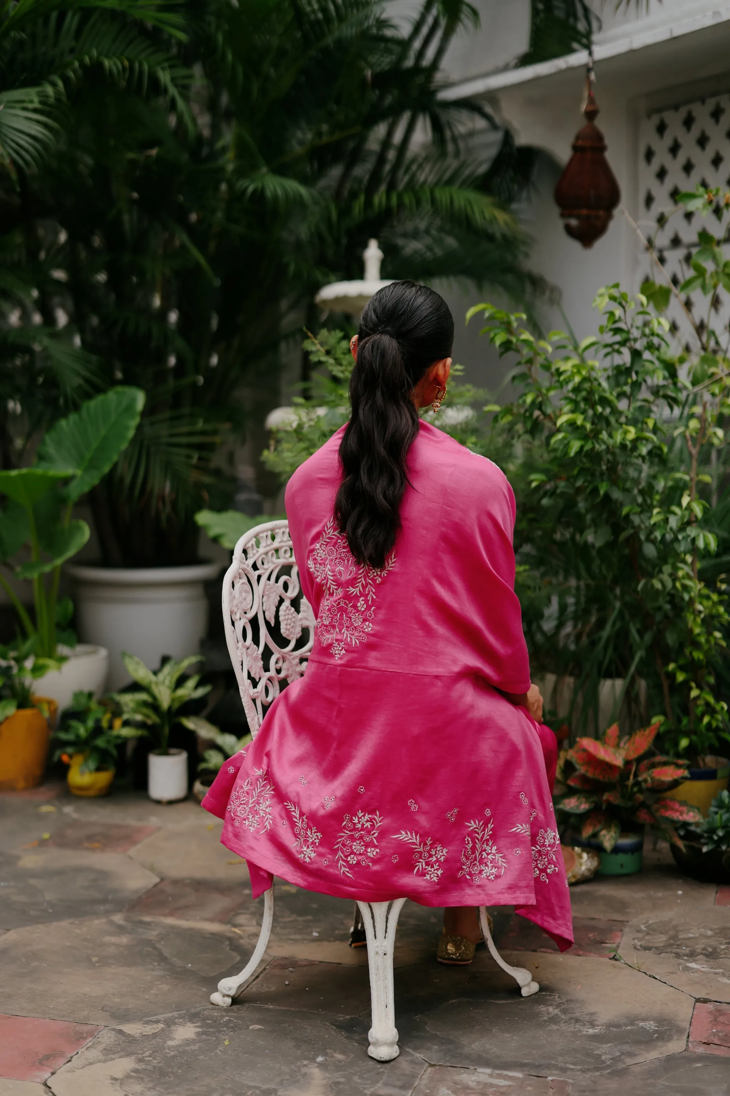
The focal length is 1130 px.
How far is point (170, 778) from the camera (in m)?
4.320
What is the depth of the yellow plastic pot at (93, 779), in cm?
436.3
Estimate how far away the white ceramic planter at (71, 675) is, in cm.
478.1
